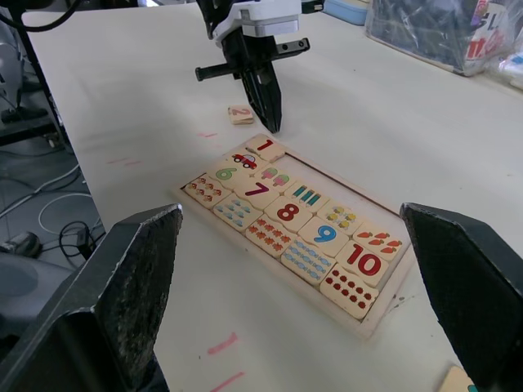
How wide does the hand have to open to take the tile seen at 302,257?
=> 3.4 cm
What distance is the puzzle board seen at 328,238 from the camera at?
=> 25.7 cm
what depth is the tile seen at 302,257 at
=> 24.3 cm
What is the longest dimension of the puzzle board seen at 328,238?
=> 19.3 cm
